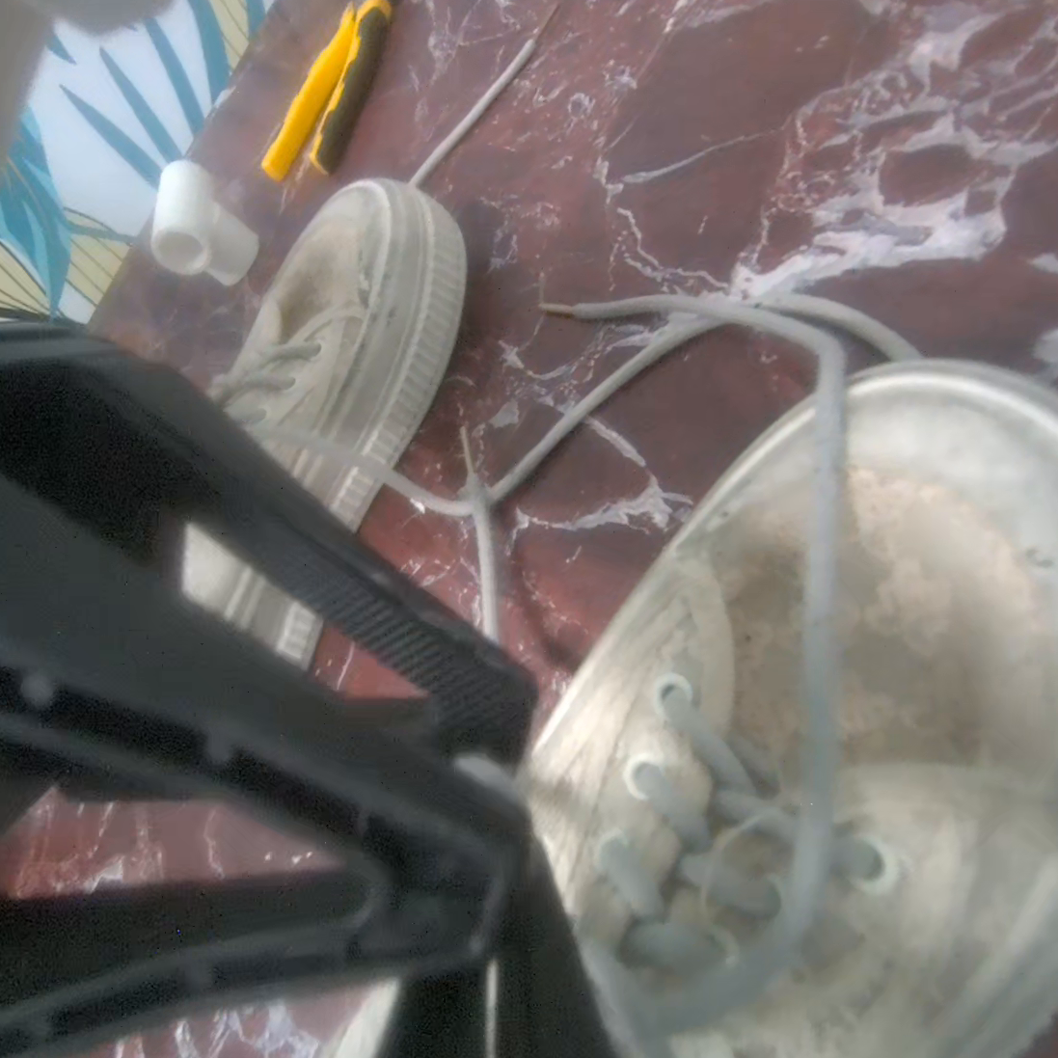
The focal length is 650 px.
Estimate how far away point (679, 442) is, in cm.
20.9
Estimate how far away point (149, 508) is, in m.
0.095
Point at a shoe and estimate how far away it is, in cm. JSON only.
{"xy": [337, 373], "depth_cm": 25.1}
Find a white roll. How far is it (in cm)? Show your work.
Location: (202, 236)
Edge pixels: (194, 274), (215, 187)
Size in pixels = √((215 - 194)² + (274 - 187)²) = 89 px
Real size ≈ 5.4 cm
Depth = focal length · real size / size in pixels = 650 · 5.4 / 89 = 39.4 cm
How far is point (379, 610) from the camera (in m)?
0.091
